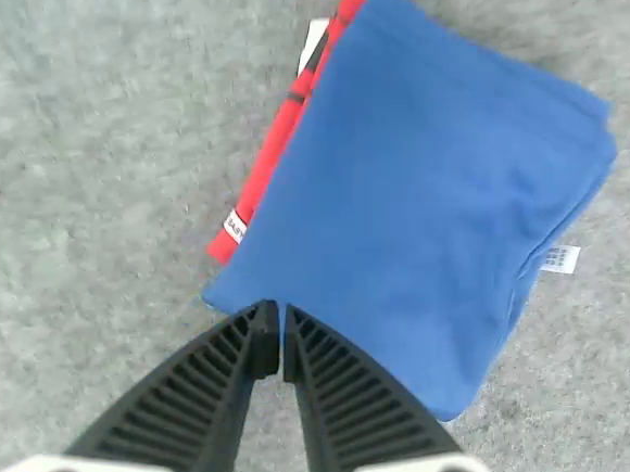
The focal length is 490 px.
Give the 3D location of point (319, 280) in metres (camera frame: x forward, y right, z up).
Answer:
(0.233, 0.002, -0.021)

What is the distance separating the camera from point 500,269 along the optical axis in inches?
9.27

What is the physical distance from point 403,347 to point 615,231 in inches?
6.96

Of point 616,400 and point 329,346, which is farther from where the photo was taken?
point 616,400

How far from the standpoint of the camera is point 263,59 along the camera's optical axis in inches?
10.88

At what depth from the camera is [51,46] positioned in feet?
0.852

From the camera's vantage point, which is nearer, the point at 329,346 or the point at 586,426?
the point at 329,346

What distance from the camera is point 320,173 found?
232 mm

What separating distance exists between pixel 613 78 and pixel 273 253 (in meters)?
0.245

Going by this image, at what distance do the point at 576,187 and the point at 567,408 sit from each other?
15.8cm

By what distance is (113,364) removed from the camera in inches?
10.64

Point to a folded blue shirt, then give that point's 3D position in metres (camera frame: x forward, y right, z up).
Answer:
(433, 205), at (0.237, 0.058, 0.015)

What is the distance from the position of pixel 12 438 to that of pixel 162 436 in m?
0.238

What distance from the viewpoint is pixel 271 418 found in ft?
0.931

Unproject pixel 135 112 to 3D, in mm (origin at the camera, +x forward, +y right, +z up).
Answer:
(267, -98, 67)

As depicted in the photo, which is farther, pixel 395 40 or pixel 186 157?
pixel 186 157

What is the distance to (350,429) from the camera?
0.090 meters

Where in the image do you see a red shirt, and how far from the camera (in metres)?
(281,138), 0.252 metres

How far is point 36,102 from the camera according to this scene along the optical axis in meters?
0.260
